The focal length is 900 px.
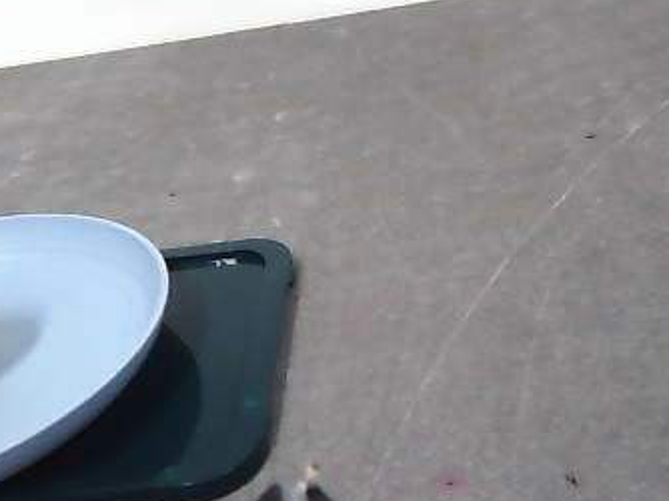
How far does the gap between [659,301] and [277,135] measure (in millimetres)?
267

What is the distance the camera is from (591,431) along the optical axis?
0.294 metres

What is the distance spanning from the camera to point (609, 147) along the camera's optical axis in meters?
0.465

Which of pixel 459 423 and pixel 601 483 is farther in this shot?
pixel 459 423

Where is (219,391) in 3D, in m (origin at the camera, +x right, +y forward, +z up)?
(-0.043, 0.332, -0.053)

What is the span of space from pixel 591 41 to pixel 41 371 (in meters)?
0.410

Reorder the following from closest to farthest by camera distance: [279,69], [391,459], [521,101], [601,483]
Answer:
[601,483] < [391,459] < [521,101] < [279,69]

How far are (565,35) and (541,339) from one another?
1.087 feet

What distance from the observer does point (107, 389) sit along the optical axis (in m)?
0.302

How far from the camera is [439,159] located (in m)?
0.483

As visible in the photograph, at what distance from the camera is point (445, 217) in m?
0.429

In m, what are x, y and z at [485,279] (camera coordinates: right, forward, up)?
(0.063, 0.380, -0.012)

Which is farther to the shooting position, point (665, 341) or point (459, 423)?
point (665, 341)

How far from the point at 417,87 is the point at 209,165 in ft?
0.471

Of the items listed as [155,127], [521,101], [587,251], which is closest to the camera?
[587,251]

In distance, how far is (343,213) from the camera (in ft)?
1.471

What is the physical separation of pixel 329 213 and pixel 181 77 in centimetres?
25.7

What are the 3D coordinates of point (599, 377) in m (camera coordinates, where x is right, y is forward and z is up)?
(0.092, 0.316, -0.044)

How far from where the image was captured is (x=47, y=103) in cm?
65.5

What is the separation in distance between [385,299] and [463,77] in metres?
0.243

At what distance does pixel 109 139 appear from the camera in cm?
58.0

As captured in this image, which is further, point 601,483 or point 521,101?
point 521,101

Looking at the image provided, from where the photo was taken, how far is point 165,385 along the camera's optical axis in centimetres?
34.1
